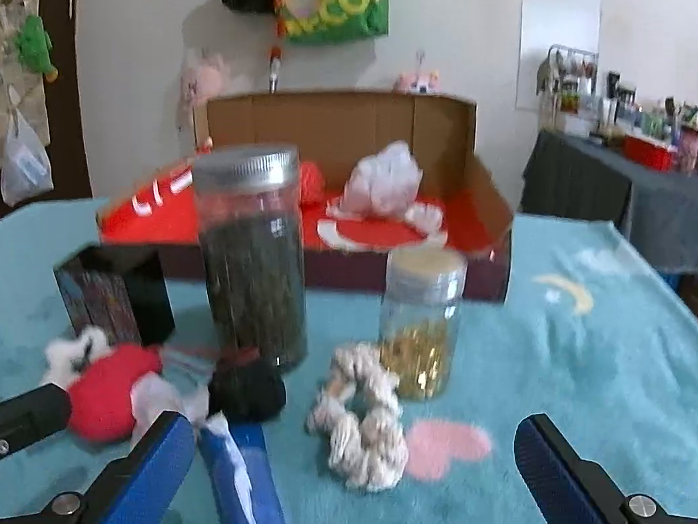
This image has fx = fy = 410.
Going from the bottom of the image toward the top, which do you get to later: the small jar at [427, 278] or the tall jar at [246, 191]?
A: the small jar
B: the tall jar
B
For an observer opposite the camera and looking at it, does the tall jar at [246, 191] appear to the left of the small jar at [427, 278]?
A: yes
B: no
B
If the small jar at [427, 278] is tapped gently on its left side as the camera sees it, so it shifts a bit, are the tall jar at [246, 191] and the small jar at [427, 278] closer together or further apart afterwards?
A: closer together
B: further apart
B
